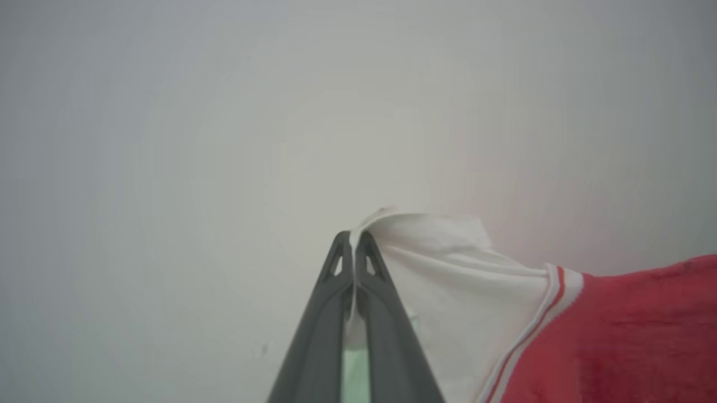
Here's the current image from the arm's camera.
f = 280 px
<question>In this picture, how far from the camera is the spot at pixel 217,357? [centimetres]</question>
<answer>The camera is 22.4 centimetres from the spot at pixel 217,357.</answer>
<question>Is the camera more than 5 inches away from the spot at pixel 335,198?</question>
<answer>Yes.</answer>
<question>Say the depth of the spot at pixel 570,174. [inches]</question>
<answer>Around 9.8 inches.</answer>
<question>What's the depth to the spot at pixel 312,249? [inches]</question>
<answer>9.6 inches from the camera.</answer>
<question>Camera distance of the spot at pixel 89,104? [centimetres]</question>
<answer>Looks like 30.0 centimetres.</answer>
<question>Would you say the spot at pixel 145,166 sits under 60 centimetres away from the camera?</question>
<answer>Yes.</answer>
